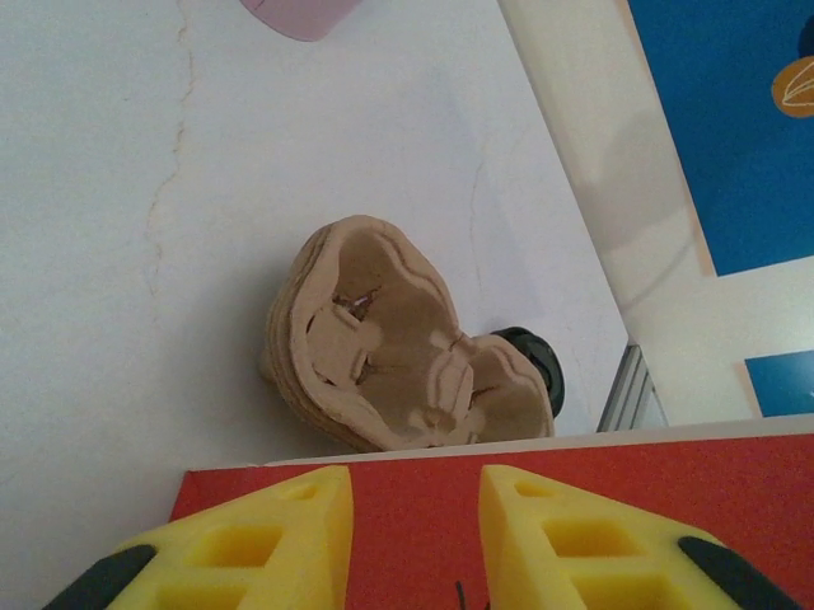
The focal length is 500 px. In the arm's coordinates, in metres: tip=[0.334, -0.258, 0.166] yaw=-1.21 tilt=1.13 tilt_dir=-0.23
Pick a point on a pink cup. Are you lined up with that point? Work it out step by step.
Pink cup: pixel (303, 19)
Spot straight below the gripper: (112, 503)
Gap right in the picture ≈ 0.040 m
Gap up in the picture ≈ 0.273 m
Picture right, in the arm's axes = (cos(yaw), sin(yaw)) = (cos(-1.21), sin(-1.21)) = (0.353, -0.936)
Picture up, in the arm's axes = (-sin(yaw), cos(yaw)) = (0.936, 0.353)
Move = gap right * picture right + gap up * picture up = 0.040 * (0.353, -0.936) + 0.273 * (0.936, 0.353) = (0.270, 0.059) m
Target = tip + move = (0.334, -0.258) + (0.270, 0.059) = (0.604, -0.199) m
Length of the move = sqrt(0.270^2 + 0.059^2) = 0.276 m
Lined up (within 0.02 m)? 0.276 >= 0.02, so no
